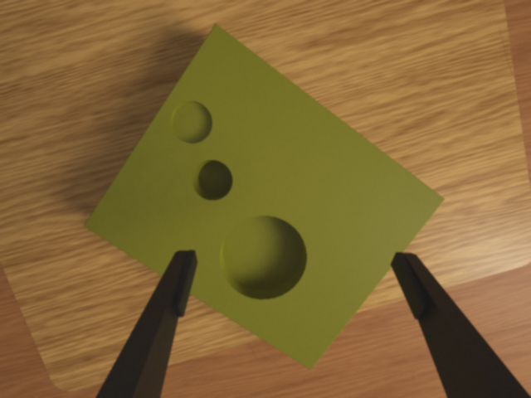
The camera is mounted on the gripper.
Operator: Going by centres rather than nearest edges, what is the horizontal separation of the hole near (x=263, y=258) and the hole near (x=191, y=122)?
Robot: 8.1 centimetres.
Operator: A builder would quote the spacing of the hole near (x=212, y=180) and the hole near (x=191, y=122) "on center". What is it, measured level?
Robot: 3.1 centimetres.
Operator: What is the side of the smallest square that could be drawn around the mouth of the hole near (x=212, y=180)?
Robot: 2.1 centimetres.
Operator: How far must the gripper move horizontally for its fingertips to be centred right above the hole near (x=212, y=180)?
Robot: 4.3 centimetres.
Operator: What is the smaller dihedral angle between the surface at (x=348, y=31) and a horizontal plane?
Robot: 0°.
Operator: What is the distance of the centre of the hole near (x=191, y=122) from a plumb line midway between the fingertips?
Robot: 7.0 centimetres.
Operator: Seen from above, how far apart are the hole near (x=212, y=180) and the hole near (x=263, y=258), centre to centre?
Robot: 5.1 centimetres.
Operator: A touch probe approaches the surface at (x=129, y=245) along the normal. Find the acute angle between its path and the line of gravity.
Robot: 0°.
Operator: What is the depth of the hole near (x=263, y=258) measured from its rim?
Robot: 1.3 centimetres.
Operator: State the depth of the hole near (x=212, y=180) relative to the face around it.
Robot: 1.6 centimetres.
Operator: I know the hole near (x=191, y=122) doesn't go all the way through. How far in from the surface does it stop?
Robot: 0.3 centimetres.
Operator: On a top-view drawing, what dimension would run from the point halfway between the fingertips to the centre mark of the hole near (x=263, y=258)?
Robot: 2.2 centimetres.
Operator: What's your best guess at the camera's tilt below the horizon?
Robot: 82°.
